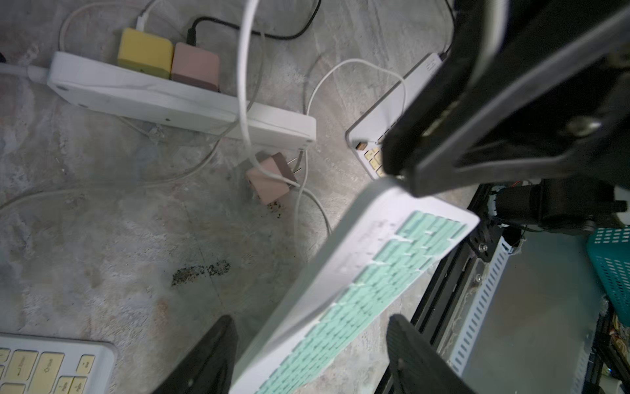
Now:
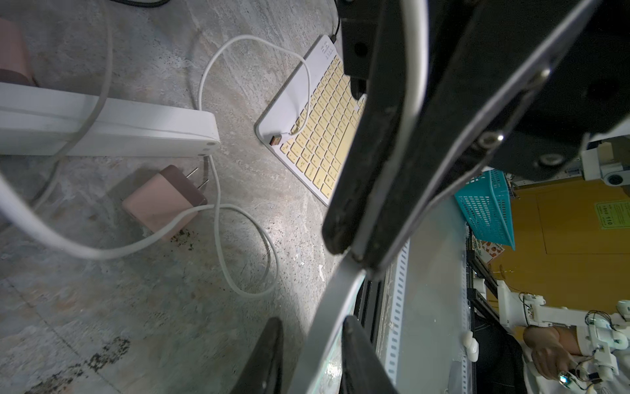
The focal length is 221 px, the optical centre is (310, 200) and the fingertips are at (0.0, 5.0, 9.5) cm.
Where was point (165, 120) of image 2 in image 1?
[282, 119]
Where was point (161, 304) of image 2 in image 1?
[252, 249]
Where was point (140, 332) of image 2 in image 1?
[236, 263]
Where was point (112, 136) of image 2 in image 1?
[250, 126]
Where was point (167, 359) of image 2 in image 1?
[248, 289]
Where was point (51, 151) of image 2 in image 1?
[218, 132]
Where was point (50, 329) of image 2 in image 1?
[195, 239]
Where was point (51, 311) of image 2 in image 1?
[198, 228]
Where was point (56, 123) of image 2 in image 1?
[226, 115]
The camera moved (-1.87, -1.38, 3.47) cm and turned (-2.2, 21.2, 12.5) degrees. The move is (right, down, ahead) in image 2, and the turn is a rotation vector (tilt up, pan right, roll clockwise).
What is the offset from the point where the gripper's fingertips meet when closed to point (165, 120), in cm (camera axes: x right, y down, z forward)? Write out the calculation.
In image 1: (282, 119)
Lens distortion: small
Without the rotation = (282, 119) rotated by (2.2, -21.2, -12.5) degrees = (168, 116)
Shift in y = 116 − 120 = -4 px, too small to triangulate
Depth ≈ 16.4 cm
Right of the camera ≈ -10.8 cm
Down from the camera ≈ -5.6 cm
From the fingertips = (right, down, depth) − fingertips = (-10.8, -5.6, 16.4) − (0.0, 5.0, 9.5) = (-10.8, -10.6, 6.9) cm
Between the fingers? no
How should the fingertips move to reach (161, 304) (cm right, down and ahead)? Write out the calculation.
In image 1: (252, 249)
Lens distortion: small, but non-square pixels can throw off triangulation
Depth ≈ 18.3 cm
Right of the camera ≈ -12.4 cm
Down from the camera ≈ 8.0 cm
From the fingertips = (right, down, depth) − fingertips = (-12.4, 8.0, 18.3) − (0.0, 5.0, 9.5) = (-12.4, 3.0, 8.8) cm
Between the fingers? no
